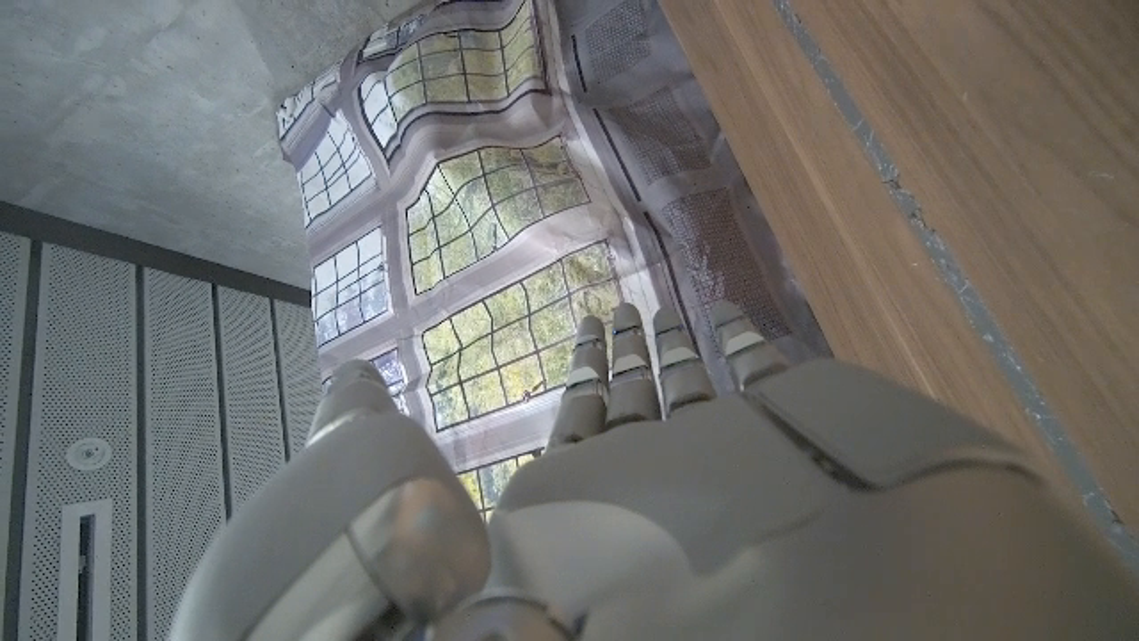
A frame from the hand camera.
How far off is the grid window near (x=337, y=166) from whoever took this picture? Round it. 85 centimetres.
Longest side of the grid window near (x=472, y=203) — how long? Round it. 31 centimetres.
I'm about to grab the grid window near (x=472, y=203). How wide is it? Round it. 16 centimetres.
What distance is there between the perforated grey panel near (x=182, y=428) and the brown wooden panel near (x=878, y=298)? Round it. 162 centimetres.
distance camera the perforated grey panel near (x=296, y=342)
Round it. 159 centimetres.
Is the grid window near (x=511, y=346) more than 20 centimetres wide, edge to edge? Nope.
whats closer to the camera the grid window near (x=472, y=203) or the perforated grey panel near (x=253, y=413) The grid window.
